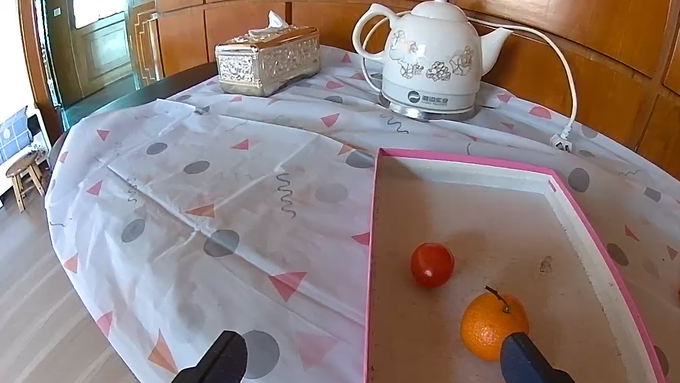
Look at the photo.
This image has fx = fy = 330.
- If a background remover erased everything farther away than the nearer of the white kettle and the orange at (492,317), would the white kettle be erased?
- Yes
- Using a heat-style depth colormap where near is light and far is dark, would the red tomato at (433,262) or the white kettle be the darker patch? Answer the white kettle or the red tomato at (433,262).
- The white kettle
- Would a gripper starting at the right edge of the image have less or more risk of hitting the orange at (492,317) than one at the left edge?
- More
